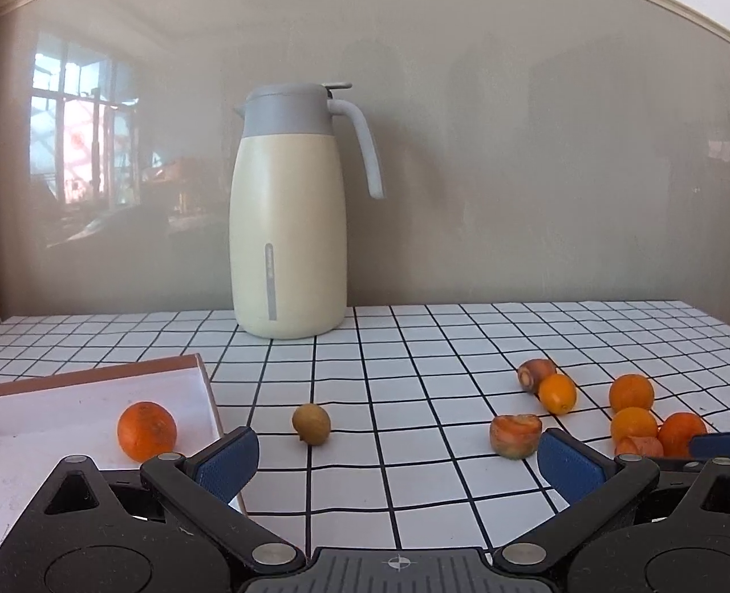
Which one is closer to the lens, point <409, 378> or point <149, 125>, in this image? point <409, 378>
Give the 3D distance separating point <173, 177> and point <292, 498>. (Unit: m) 0.48
Depth difference? point <546, 212> vs. point <292, 498>. (Unit: m) 0.35
Find the depth of point <423, 388>. (Unit: m) 0.36
Does point <173, 177> lie beyond 1.1 metres of the camera? Return a boolean. false
